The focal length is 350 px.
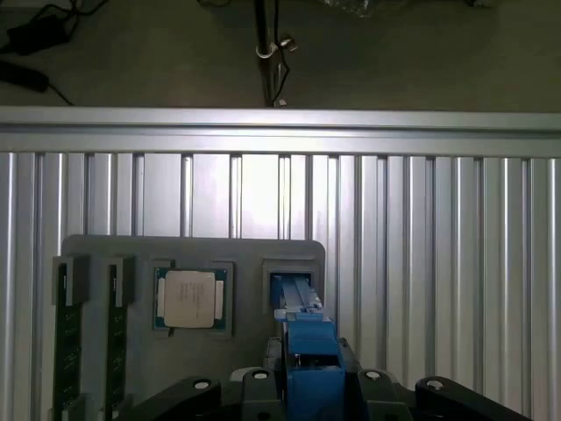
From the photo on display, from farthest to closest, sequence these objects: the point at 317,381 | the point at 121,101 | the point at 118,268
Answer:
the point at 121,101 → the point at 118,268 → the point at 317,381

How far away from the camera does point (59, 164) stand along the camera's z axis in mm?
276

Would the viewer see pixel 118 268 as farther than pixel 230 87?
No

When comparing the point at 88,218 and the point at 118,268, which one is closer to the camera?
the point at 118,268

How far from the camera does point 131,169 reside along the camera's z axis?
0.908 ft

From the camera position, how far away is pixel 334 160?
281 mm

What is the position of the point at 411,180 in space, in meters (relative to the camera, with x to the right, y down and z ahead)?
(0.108, -0.028, 0.281)

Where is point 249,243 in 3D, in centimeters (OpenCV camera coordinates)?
(-2.4, 2.2, 26.8)

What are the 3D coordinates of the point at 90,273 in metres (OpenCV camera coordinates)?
(-0.146, 0.045, 0.264)

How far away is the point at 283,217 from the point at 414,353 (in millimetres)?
152

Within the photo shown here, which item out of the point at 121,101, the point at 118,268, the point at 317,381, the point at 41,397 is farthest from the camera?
the point at 121,101

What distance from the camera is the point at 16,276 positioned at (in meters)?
0.27

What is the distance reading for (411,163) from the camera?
28.2 cm

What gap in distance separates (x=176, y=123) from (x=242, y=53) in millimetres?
956

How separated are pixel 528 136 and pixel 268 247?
0.23m

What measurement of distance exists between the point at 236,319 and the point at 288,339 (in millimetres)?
164

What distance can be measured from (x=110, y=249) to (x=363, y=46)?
3.609ft

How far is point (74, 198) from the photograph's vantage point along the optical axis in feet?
0.90

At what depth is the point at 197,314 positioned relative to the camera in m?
0.25

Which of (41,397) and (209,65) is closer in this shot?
(41,397)

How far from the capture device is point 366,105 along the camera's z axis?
1.10 meters

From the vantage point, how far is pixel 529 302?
0.917 feet

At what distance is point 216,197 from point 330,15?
107.5cm
